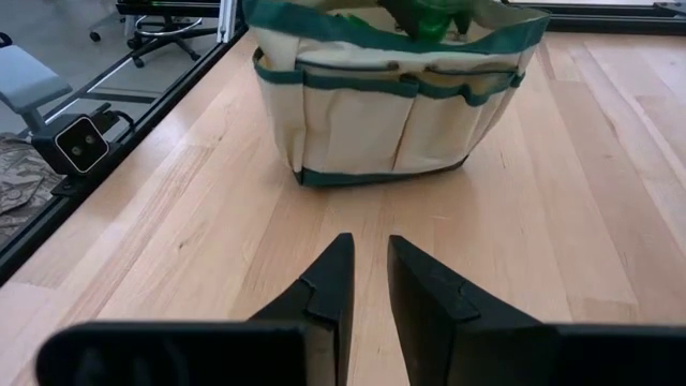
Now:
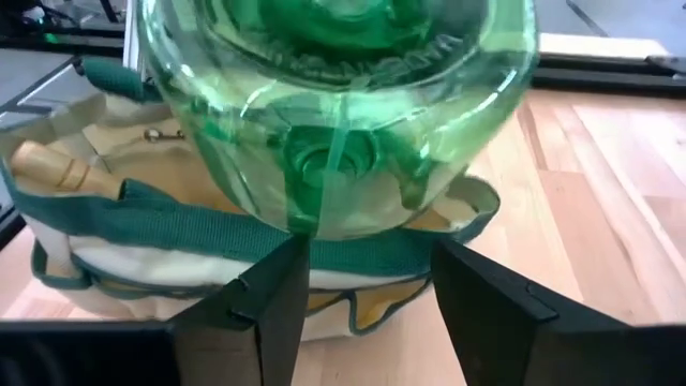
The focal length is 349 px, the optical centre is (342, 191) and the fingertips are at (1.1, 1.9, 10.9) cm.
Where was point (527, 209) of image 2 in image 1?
[537, 102]
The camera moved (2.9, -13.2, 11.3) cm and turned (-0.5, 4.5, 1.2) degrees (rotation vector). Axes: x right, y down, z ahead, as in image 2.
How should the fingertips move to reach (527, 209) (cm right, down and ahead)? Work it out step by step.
In image 1: (537, 102)
Lens distortion: small
With the camera's turn undone = (537, 102) rotated by (0.5, -4.5, -1.2) degrees = (501, 99)
Disparity in y = 99 - 209 = -110 px
Pixels from centre = 99 - 191 = -92 px
Depth = (focal length · move down - pixels from centre · move ahead) / disparity = (349 · (-13.2) - (-92) · 11.3) / (-110) = (-4606.8 - (-1039.6)) / (-110) = -3567.2 / (-110) = 32.4 cm
Right of the camera ≈ 17.3 cm
Down from the camera ≈ 1.7 cm
Offset = (right, down, depth) - fingertips = (17.3, 1.7, 32.4) - (1.1, 1.9, 10.9) = (16.2, -0.2, 21.5) cm
Between the fingers? no
